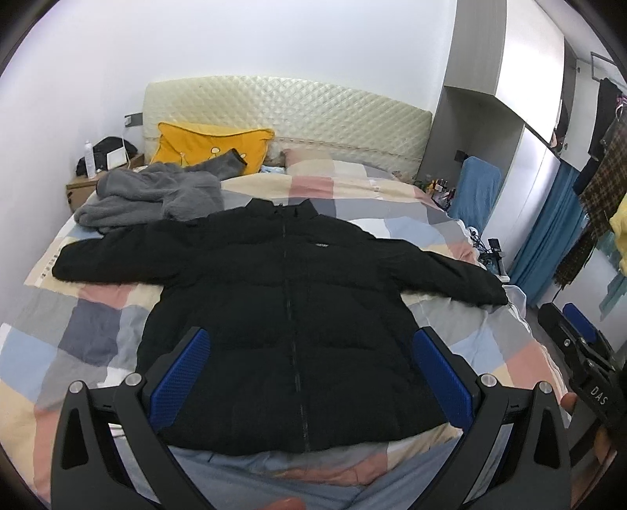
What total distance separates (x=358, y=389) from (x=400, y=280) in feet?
1.106

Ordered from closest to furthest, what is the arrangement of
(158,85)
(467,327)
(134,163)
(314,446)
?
(314,446)
(467,327)
(158,85)
(134,163)

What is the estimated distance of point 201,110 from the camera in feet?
3.373

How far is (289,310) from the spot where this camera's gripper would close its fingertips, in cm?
30.4

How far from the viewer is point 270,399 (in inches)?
11.27

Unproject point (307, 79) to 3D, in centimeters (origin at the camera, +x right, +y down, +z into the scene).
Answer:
(-3.1, -98.2, 106.5)

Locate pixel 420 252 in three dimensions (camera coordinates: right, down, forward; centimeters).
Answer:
(31.0, -1.9, 65.0)

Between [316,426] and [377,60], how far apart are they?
5.215 ft

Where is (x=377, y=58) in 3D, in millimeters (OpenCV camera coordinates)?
(370, -1147, 997)

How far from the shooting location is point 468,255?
30.35 inches

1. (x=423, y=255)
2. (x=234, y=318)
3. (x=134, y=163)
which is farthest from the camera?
(x=134, y=163)

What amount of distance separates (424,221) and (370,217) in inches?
10.24

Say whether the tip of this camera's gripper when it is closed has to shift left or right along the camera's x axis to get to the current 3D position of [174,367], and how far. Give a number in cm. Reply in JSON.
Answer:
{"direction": "left", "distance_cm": 5.4}

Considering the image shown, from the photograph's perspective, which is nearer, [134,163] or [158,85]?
[158,85]

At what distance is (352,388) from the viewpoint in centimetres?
31.2

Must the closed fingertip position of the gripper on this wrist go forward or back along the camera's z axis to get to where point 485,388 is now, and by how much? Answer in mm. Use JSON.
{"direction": "back", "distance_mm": 71}

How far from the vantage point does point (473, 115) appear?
1165 mm

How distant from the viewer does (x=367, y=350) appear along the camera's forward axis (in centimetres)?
38.7

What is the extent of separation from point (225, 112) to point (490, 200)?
63.17 inches

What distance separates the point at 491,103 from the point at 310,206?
1162 millimetres

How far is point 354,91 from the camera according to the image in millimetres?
1077

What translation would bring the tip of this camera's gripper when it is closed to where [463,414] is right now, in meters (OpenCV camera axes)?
(0.053, 0.020, -0.071)

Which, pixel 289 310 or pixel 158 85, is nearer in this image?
pixel 289 310

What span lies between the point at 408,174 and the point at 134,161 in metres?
1.750

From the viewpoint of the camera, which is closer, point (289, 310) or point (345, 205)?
point (289, 310)

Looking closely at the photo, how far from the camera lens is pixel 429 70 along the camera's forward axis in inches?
40.69

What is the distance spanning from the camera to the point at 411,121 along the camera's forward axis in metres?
1.202
